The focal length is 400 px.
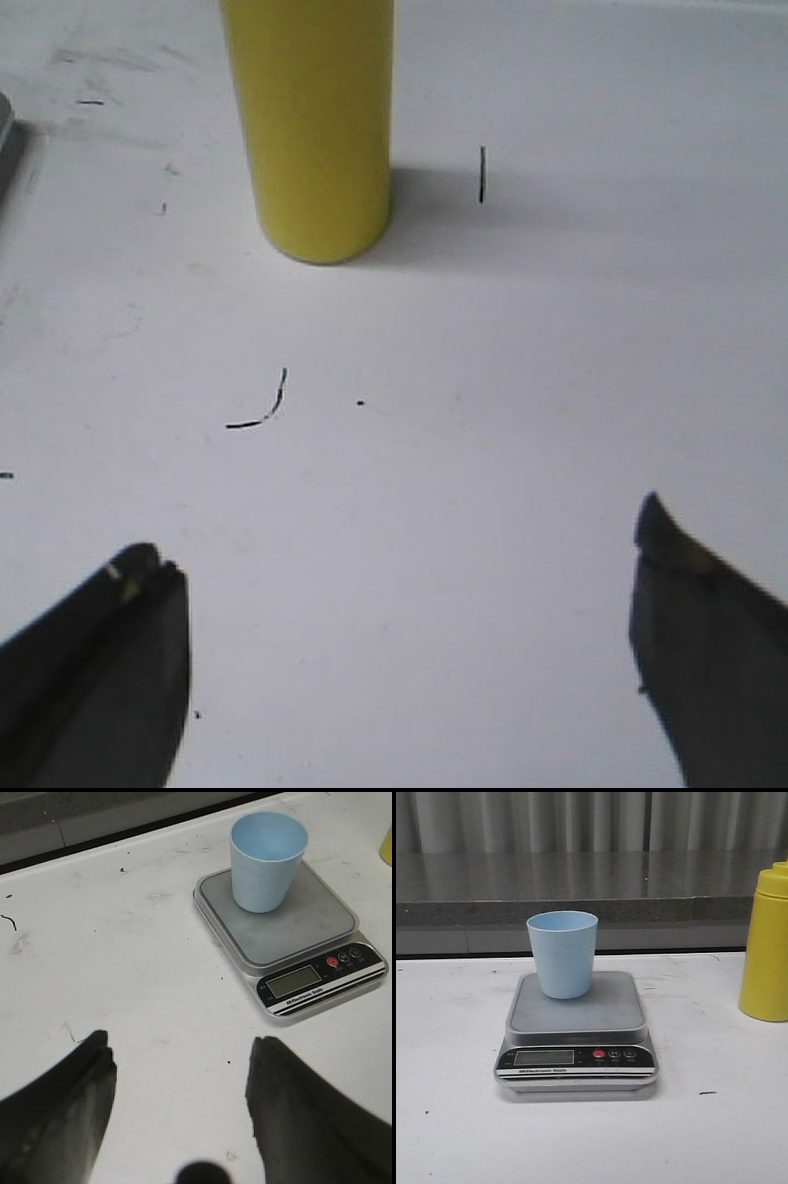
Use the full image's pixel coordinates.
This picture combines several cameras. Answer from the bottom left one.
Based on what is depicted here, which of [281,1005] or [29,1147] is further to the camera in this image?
[281,1005]

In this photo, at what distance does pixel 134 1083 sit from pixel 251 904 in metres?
0.219

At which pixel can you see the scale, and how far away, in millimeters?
[286,924], 434 millimeters

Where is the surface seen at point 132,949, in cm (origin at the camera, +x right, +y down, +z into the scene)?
(-7.4, -4.5, 46.1)

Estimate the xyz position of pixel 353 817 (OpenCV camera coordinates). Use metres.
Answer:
(0.236, -0.254, 0.596)

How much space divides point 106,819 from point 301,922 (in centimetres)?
30.1

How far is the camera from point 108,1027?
0.407m

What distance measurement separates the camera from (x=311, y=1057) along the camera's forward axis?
39.2 cm

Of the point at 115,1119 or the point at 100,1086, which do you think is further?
the point at 115,1119

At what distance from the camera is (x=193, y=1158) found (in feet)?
1.124

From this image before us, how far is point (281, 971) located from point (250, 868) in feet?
0.366

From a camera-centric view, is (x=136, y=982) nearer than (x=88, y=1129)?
No

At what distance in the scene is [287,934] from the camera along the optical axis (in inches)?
16.82

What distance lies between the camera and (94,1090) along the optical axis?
0.333 feet

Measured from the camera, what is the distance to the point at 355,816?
599 millimetres

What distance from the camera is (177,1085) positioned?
376 mm

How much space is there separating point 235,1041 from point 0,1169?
351mm

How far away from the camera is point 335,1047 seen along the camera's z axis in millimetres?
398
